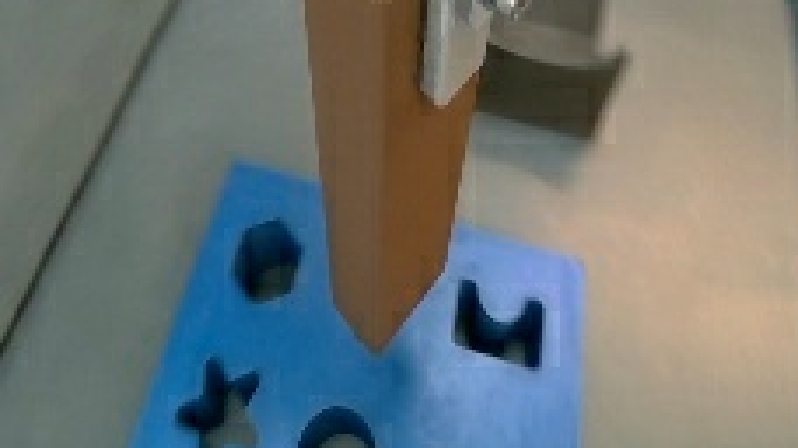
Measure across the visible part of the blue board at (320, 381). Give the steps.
True size ~ 23.1 cm
Edges: (160, 377), (580, 388)
Apparent size = sqrt((580 - 160)**2 + (388 - 377)**2) = 420 px
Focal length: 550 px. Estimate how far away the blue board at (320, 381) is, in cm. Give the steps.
Depth = focal length * true size / apparent size = 550 * 23.1 / 420 = 30.2 cm
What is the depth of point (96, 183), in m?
0.409
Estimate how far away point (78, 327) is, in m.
0.363
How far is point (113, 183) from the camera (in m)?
0.409
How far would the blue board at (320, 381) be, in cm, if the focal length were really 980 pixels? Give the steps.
Depth = focal length * true size / apparent size = 980 * 23.1 / 420 = 53.9 cm
